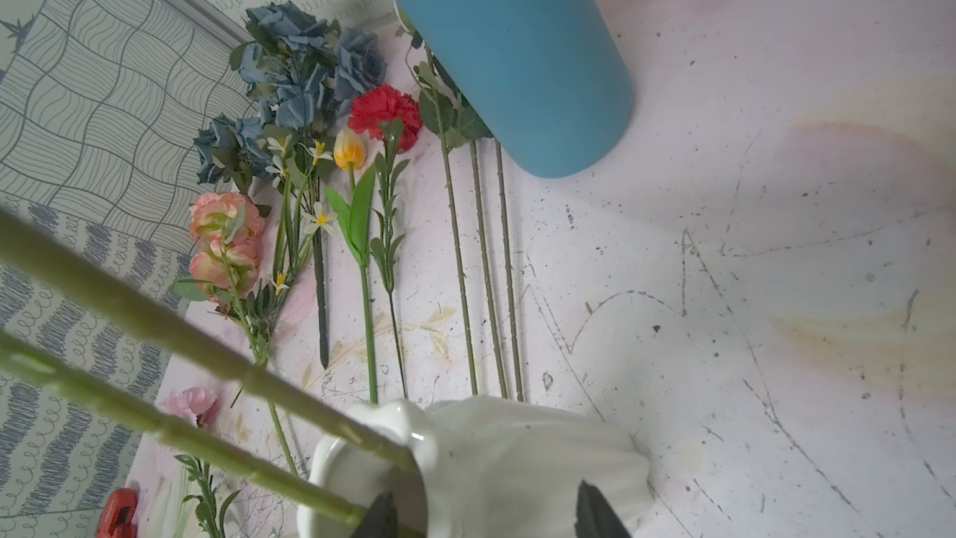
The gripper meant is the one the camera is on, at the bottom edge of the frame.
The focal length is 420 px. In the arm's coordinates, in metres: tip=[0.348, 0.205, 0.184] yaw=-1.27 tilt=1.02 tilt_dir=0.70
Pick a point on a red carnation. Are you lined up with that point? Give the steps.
Red carnation: pixel (387, 108)
Where the gripper would land, going straight down: (485, 510)
Gap right in the picture ≈ -0.179 m
Gap up in the picture ≈ 0.301 m
Picture right, in the arm's axes = (cos(yaw), sin(yaw)) = (cos(-1.27), sin(-1.27)) = (0.296, -0.955)
Picture up, in the arm's axes = (-sin(yaw), cos(yaw)) = (0.955, 0.296)
Move = gap right × picture right + gap up × picture up = -0.179 × (0.296, -0.955) + 0.301 × (0.955, 0.296) = (0.234, 0.260) m
New position = tip + move = (0.348, 0.205) + (0.234, 0.260) = (0.582, 0.465) m
Length of the move = √(0.234² + 0.260²) = 0.350 m
Lined up (within 0.02 m)? 0.350 ≥ 0.02, so no
